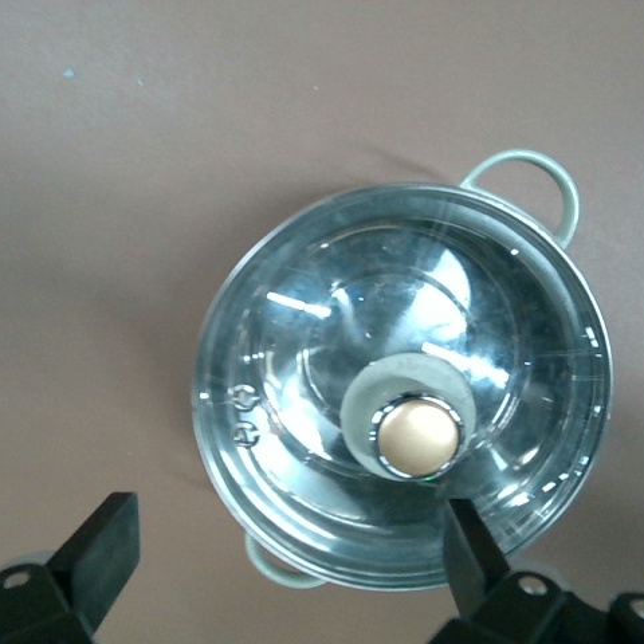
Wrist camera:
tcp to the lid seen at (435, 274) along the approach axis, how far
22.2 cm
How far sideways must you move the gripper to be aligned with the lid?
9.0 cm right
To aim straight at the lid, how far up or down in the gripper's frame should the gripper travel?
8.2 cm up
